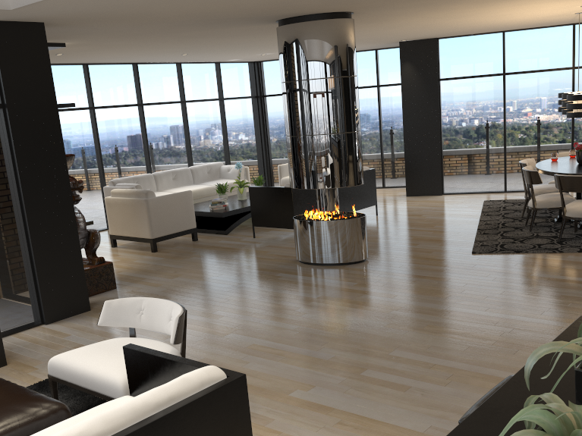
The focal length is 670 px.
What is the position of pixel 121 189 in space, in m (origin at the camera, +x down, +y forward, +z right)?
(-0.39, 9.62, -2.41)

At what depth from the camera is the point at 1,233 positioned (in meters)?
6.09

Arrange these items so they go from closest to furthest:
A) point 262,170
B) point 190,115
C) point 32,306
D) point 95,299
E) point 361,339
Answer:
1. point 361,339
2. point 32,306
3. point 95,299
4. point 190,115
5. point 262,170

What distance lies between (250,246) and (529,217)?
3.74 m

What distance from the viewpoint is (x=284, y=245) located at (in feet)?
29.5

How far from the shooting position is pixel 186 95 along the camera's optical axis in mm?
12792

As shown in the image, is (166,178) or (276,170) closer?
(166,178)

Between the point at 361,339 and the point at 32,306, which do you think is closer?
the point at 361,339

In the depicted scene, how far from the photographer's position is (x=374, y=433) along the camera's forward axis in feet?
12.2

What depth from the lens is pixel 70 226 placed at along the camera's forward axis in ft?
21.3

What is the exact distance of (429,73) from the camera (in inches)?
465

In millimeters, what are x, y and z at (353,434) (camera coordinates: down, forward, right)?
(1227, 3713, 351)

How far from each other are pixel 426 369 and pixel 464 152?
26.5 feet

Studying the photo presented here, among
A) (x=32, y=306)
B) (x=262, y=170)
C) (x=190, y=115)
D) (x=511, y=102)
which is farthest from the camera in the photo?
(x=262, y=170)

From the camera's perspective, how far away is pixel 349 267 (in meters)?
7.52

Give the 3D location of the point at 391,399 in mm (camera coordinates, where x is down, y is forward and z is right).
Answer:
(1137, 4109, 625)

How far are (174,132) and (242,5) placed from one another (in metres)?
6.65

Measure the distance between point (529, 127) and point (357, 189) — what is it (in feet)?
11.7

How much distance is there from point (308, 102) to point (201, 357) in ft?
11.0

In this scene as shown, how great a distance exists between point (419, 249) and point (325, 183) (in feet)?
5.07

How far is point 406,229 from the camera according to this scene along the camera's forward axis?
9.36 m

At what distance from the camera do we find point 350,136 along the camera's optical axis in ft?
24.2

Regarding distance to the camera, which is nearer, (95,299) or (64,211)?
(64,211)
